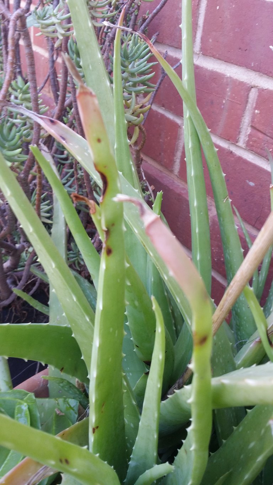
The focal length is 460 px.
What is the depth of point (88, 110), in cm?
34.8
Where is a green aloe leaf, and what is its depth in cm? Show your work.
Pixel: (106, 299)
Edges: (82, 84), (120, 477)
Span in pixels = sqrt((120 - 82)**2 + (477 - 84)**2) = 395 px
Physical span ~ 36.0 cm
Depth = focal length * physical span / span in pixels = 460 * 36.0 / 395 = 41.9 cm
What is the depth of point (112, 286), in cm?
41.1
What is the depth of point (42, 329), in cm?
55.6
